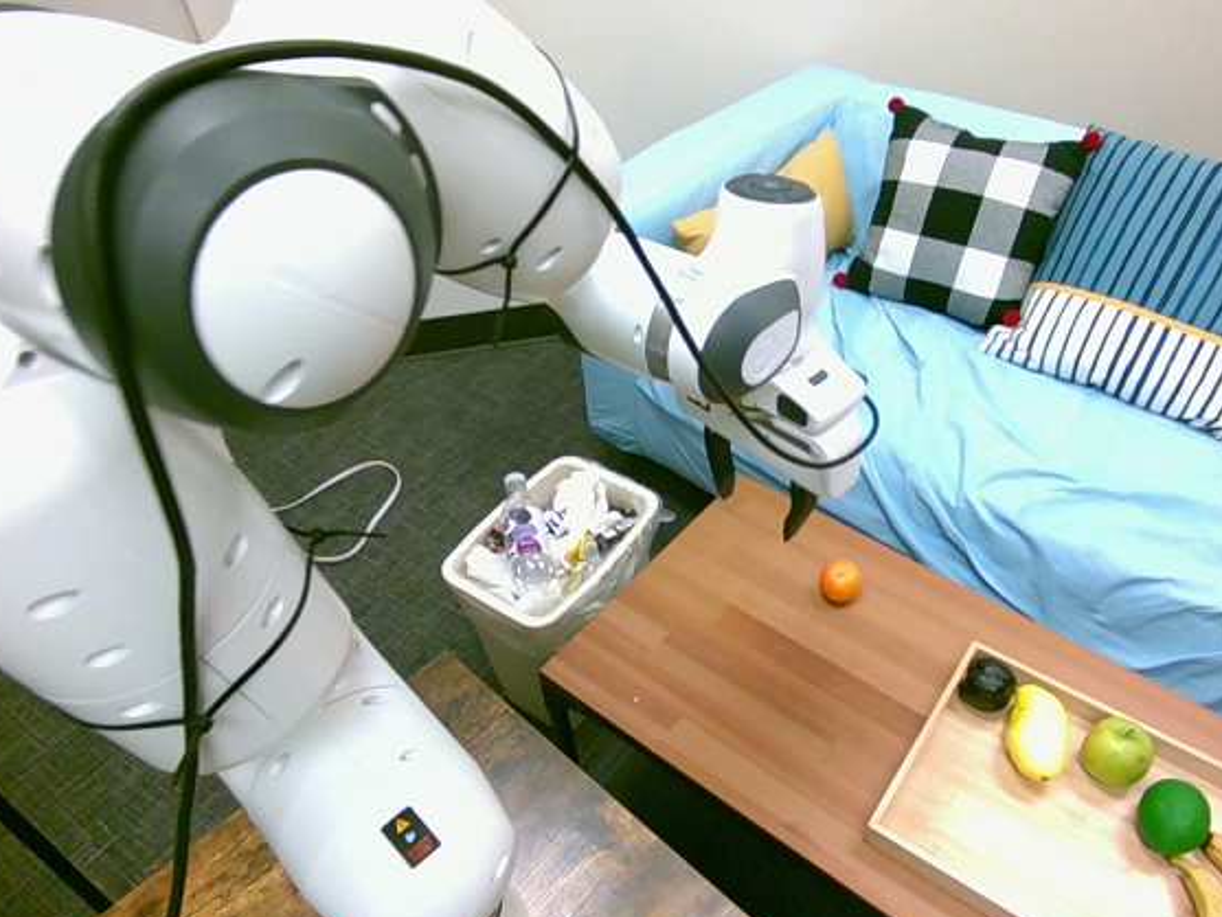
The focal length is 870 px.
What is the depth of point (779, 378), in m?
0.720
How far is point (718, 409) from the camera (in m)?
0.835
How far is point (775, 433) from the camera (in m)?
0.786
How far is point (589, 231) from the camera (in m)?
0.424
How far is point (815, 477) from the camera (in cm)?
77.5
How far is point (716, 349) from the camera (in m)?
0.612
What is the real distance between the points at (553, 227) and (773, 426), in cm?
40.3
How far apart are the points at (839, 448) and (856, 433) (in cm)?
2.4
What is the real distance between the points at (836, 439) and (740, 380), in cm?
13.7
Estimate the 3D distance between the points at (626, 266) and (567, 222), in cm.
24.2
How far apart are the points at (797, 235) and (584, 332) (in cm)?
17.6
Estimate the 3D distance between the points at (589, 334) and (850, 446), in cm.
24.4
